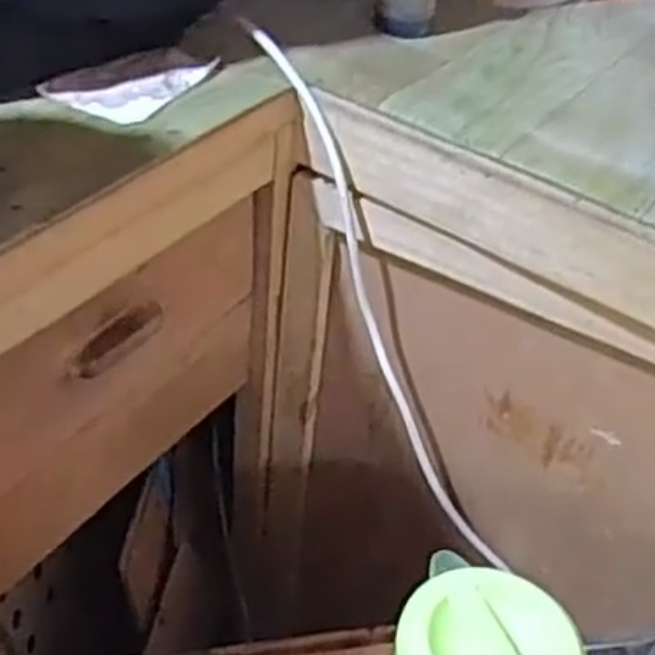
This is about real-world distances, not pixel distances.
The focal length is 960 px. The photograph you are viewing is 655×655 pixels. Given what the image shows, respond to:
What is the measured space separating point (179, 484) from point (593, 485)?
466mm

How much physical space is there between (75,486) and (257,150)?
34.8 cm

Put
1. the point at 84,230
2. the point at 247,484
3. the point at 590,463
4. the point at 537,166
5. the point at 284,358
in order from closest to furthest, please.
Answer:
the point at 84,230
the point at 537,166
the point at 590,463
the point at 284,358
the point at 247,484

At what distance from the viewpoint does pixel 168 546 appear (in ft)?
3.394

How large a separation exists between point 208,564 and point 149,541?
0.150m

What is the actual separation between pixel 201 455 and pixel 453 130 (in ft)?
1.664

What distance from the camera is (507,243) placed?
807 millimetres

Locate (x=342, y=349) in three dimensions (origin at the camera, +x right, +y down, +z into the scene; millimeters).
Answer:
(16, 23, 1008)

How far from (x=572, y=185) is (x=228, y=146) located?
28.2 cm

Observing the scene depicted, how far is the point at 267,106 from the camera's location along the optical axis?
0.832m

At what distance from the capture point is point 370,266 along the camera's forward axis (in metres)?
0.928

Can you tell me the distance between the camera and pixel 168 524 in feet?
3.421

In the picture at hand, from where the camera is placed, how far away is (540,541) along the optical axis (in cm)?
97.4

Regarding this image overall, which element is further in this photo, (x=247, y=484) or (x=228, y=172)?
(x=247, y=484)

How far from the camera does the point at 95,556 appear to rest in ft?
3.571

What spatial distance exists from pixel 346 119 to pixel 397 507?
0.470m

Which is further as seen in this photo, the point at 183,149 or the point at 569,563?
the point at 569,563

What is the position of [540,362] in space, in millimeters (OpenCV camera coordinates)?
(193, 32, 877)

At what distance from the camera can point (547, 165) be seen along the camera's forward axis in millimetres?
793

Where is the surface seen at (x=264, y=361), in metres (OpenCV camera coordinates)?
(-0.068, 0.036, 1.041)

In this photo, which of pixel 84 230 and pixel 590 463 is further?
pixel 590 463

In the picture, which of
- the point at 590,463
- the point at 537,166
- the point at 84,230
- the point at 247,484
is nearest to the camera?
the point at 84,230

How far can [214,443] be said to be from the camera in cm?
113.9
